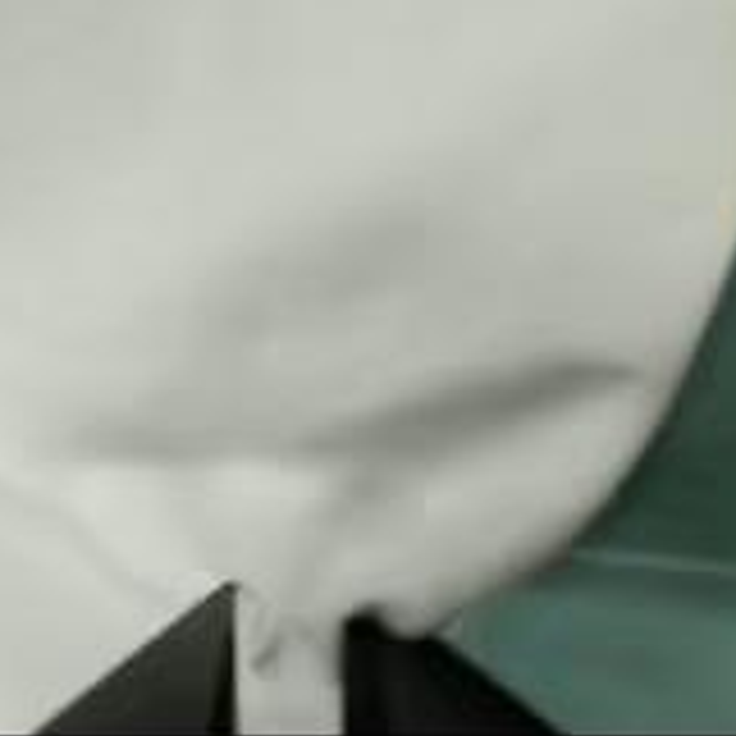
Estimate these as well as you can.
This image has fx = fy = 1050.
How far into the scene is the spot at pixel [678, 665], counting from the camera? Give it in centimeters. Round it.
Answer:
15 cm
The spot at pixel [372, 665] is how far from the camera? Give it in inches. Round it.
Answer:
6 in
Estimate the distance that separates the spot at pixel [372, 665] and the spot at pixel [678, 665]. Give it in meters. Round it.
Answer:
0.04 m
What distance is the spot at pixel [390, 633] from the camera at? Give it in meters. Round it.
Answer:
0.17 m
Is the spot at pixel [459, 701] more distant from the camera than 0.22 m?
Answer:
No
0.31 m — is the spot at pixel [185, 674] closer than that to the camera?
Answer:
Yes
